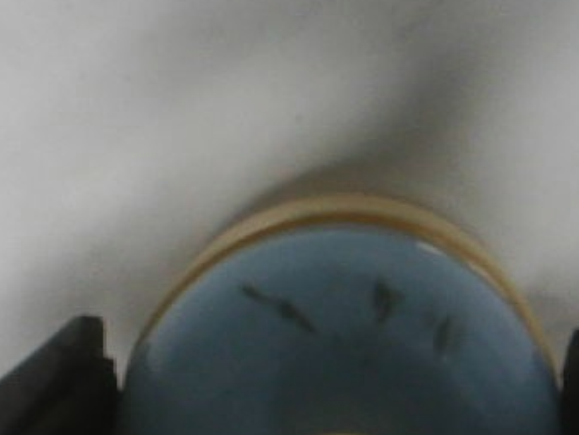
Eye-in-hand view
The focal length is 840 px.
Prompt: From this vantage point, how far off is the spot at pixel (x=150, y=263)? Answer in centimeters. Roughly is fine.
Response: 14

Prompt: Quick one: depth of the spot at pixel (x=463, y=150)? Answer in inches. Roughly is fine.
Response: 5

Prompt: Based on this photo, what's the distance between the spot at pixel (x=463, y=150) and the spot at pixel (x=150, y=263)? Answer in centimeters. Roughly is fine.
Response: 6

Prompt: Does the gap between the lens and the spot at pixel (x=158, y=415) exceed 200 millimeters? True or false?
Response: false

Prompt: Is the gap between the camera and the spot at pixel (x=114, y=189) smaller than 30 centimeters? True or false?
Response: true

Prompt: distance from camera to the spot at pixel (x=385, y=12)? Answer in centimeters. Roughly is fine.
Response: 14

